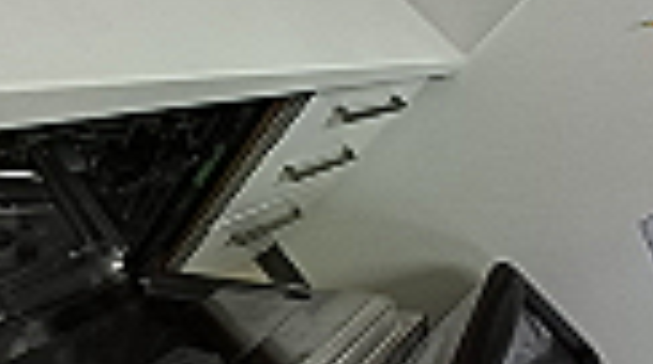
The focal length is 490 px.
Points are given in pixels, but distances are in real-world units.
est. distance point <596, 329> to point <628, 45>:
23.6in
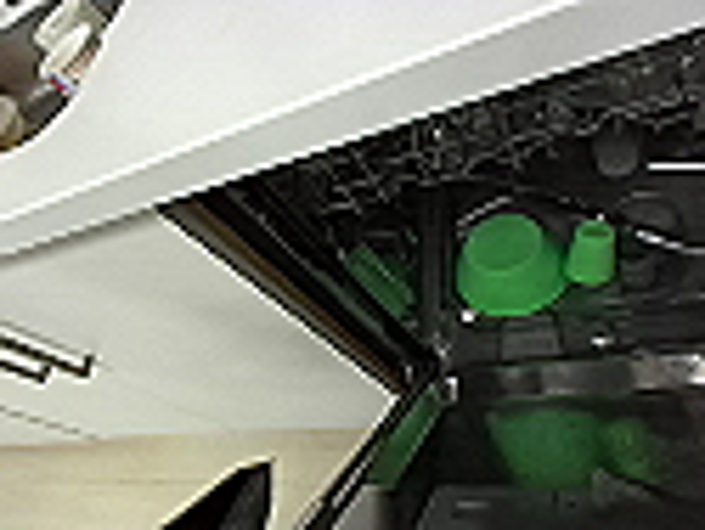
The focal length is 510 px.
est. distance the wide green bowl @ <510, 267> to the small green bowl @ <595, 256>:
5.3in
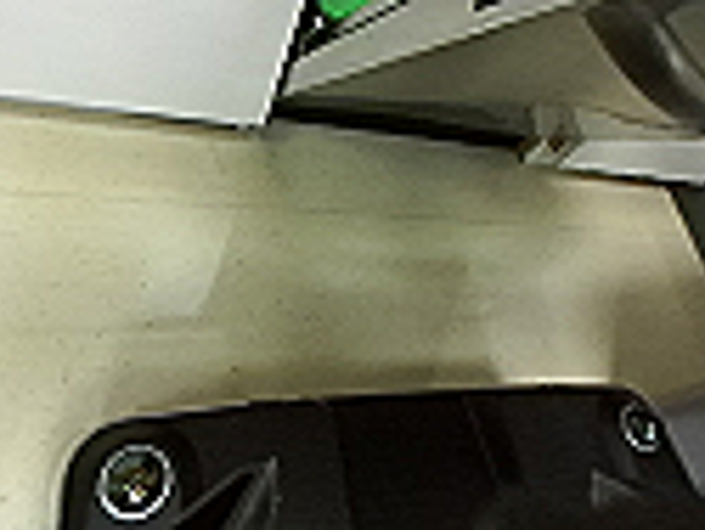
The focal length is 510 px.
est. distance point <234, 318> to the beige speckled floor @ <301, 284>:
5.1in
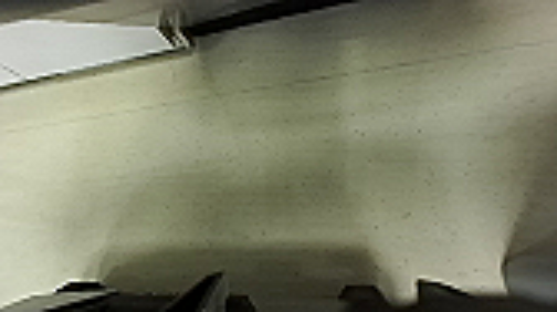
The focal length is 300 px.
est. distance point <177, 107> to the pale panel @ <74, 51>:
11.0in
